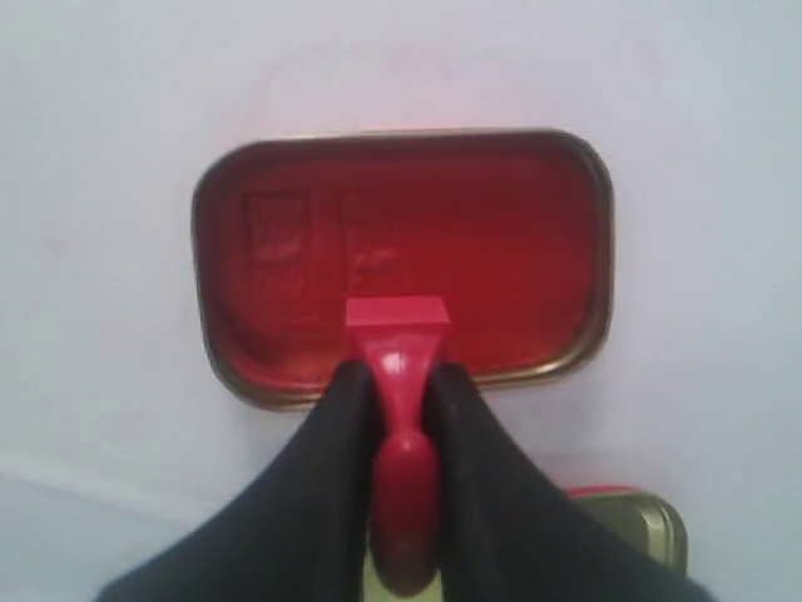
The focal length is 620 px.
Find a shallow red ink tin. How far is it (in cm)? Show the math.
Location: (401, 238)
Edge pixels: (197, 280), (612, 252)
Apparent size = √((612 - 197)² + (280 - 252)²) = 416 px
Real size ≈ 13.9 cm
Distance = focal length · real size / apparent size = 620 · 13.9 / 416 = 20.7 cm
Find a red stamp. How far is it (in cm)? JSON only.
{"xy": [395, 327], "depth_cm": 11.3}
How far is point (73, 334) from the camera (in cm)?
20.0
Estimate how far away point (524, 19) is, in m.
0.210
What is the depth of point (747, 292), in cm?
23.6
